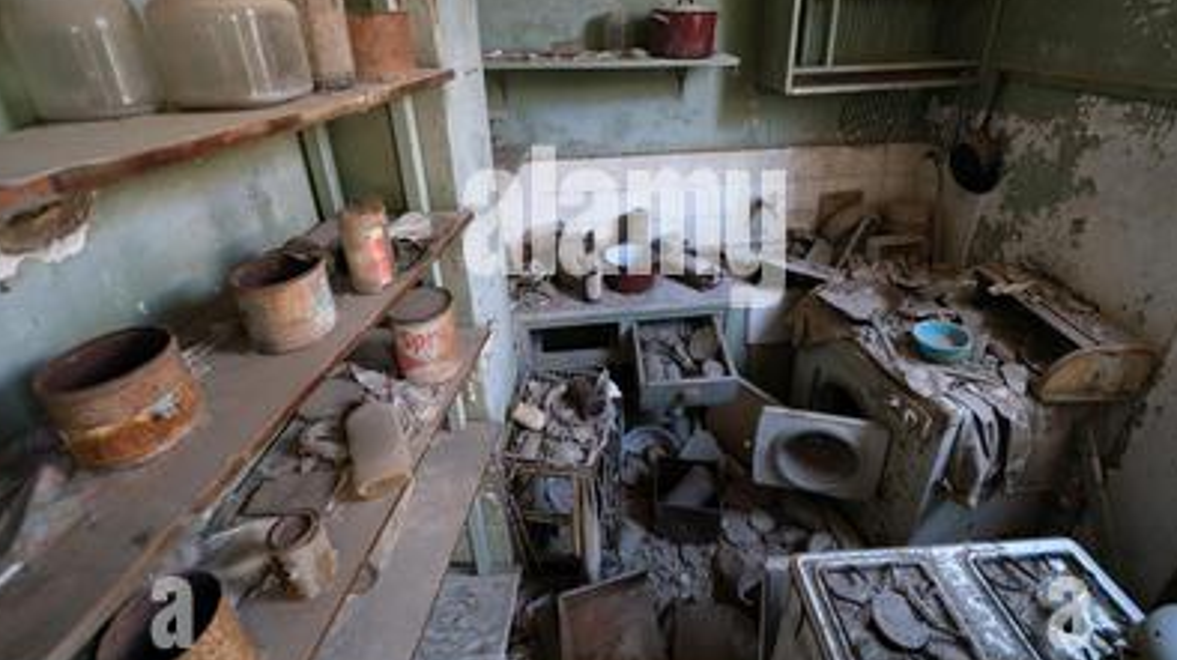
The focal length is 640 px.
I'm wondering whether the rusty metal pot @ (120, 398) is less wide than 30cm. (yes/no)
Yes.
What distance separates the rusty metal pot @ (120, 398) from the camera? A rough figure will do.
20in.
